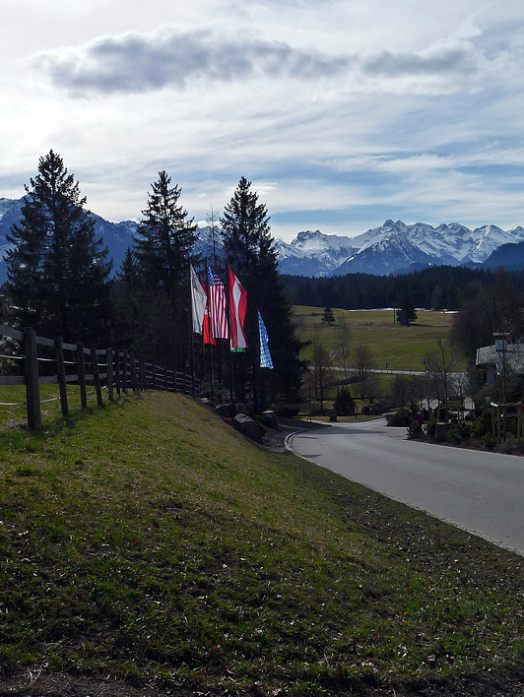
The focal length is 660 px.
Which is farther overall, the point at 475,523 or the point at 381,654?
the point at 475,523

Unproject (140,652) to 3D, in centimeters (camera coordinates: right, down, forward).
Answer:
(-79, 197, 436)

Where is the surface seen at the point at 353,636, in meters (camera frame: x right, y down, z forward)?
(0.68, 2.16, 4.99)

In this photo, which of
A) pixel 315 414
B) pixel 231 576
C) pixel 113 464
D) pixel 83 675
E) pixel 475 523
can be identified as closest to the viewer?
pixel 83 675

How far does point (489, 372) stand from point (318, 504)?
55.4 meters

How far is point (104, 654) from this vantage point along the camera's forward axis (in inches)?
169

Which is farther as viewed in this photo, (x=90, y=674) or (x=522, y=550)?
(x=522, y=550)

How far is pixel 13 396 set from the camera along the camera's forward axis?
14047mm

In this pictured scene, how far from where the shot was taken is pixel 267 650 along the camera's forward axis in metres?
4.58

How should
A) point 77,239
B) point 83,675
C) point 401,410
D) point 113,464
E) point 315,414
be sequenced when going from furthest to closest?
point 315,414, point 401,410, point 77,239, point 113,464, point 83,675

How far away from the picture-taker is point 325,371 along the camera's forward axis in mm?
78159

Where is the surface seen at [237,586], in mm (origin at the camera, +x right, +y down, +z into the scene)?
(-192, 1904, 5354)

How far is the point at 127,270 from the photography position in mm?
64711

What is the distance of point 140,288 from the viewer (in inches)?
2165

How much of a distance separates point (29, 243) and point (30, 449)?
3652 centimetres

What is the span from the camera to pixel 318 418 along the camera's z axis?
6644 centimetres

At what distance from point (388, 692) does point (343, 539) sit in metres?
3.84

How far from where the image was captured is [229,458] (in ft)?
47.9

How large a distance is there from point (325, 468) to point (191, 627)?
15.6 meters

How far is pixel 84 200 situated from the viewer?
43981 millimetres

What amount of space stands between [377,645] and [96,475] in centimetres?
385

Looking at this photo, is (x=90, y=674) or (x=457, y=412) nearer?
(x=90, y=674)

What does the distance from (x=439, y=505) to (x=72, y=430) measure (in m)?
6.74
